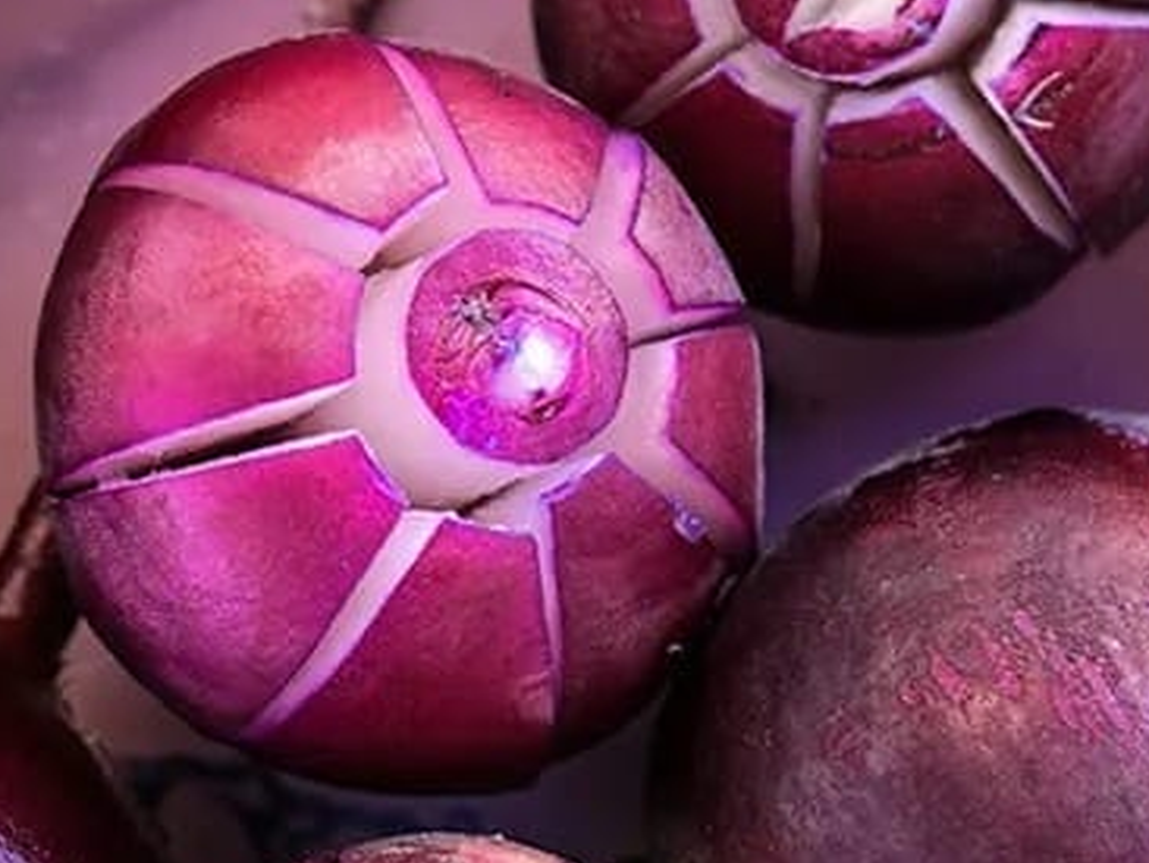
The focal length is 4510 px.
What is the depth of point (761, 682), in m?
0.221
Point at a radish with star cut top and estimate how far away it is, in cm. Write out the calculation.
Location: (397, 415)
Edges: (215, 70), (572, 748)
Apparent size = √((572 - 215)² + (748 - 70)²) = 766 px
True size ≈ 3.6 cm
Depth = focal length × true size / apparent size = 4510 × 3.6 / 766 = 21.2 cm
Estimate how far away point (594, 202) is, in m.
0.216
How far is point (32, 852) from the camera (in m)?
0.225
